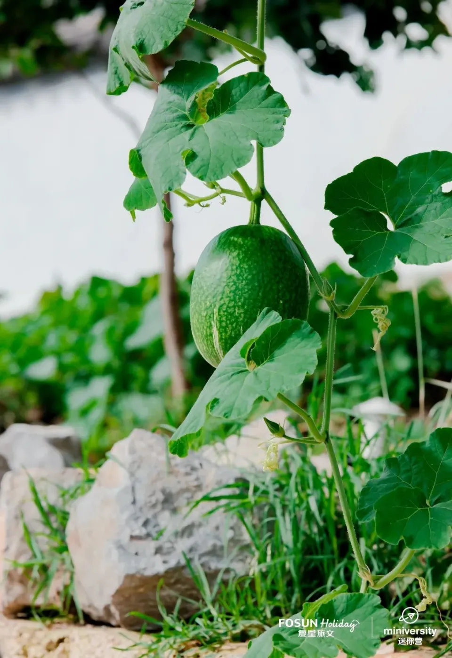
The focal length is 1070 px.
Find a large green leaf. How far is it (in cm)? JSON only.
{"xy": [205, 125], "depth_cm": 125.7}
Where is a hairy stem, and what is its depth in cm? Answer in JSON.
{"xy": [347, 512], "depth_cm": 137.3}
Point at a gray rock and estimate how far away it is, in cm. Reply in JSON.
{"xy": [149, 532], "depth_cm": 195.1}
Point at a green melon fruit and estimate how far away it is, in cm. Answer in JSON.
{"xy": [244, 285], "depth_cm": 133.1}
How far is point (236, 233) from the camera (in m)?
1.363
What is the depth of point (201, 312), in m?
1.376
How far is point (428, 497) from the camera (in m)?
1.387
